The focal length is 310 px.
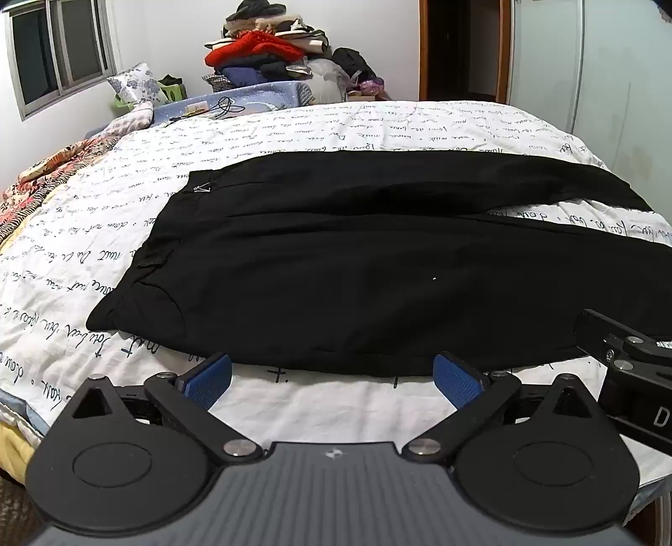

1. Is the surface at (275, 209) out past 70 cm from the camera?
nope
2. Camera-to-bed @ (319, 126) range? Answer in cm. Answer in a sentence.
It's 61.7 cm away.
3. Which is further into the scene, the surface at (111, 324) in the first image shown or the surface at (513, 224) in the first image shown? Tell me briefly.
Probably the surface at (513, 224) in the first image shown.
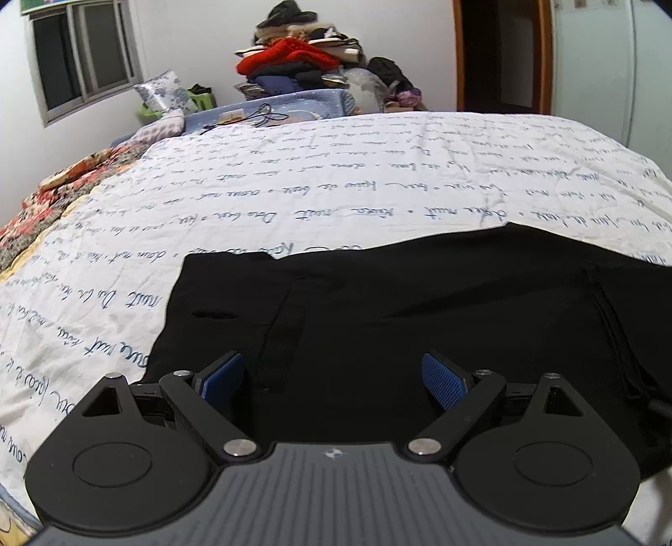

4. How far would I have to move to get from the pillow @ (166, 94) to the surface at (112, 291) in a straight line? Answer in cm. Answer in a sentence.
The distance is about 252.9 cm.
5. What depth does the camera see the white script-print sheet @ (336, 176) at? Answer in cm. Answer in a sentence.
Its depth is about 40.2 cm.
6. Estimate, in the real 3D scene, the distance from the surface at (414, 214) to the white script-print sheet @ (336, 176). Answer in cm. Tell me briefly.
14.3 cm
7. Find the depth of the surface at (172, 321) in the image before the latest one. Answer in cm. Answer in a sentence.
Its depth is about 21.6 cm.
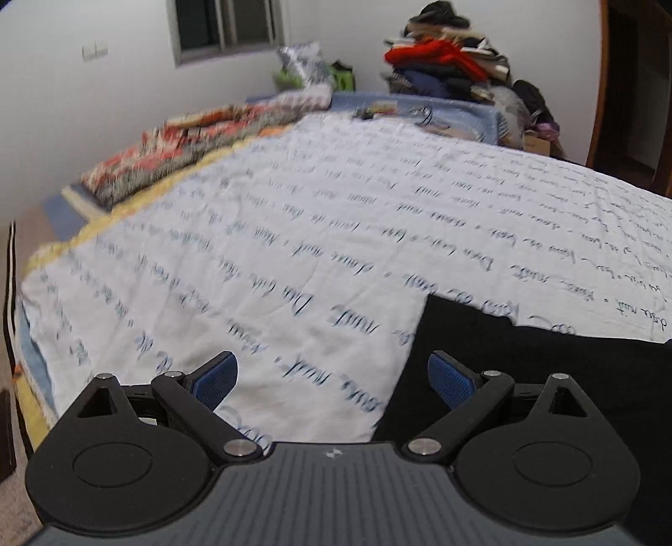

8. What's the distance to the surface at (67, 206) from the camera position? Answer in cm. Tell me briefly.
Close to 78.4 cm.
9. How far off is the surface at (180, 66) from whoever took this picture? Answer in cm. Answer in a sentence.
It's 162.9 cm away.
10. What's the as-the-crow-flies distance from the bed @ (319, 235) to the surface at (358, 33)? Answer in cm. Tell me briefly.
Close to 289.4 cm.
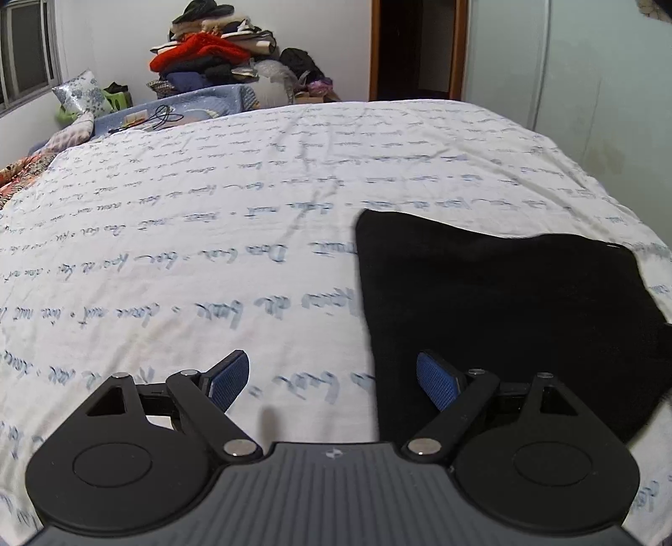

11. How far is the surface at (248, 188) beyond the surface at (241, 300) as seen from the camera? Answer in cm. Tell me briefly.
Close to 13.5 cm.
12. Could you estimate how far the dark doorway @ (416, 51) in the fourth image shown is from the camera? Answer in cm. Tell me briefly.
About 308.0 cm from the camera.
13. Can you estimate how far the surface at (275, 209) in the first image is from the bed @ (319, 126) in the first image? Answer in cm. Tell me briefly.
Roughly 37.6 cm.
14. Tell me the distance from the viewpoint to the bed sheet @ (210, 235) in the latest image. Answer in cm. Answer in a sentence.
Its depth is about 29.2 cm.
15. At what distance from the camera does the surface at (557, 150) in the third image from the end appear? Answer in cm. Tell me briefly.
About 42.9 cm.
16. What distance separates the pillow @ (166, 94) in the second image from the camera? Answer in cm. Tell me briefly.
Estimated at 195.3 cm.
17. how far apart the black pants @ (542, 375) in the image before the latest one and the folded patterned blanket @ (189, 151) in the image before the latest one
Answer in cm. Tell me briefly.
Roughly 104.5 cm.
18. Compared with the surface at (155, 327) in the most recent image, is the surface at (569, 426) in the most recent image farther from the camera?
nope
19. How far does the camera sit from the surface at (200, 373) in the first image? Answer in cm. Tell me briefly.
10.5 cm from the camera.
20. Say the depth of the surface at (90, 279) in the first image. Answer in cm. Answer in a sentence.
It's 29.0 cm away.
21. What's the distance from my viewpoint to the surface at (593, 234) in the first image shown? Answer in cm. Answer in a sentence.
I'd say 27.6 cm.
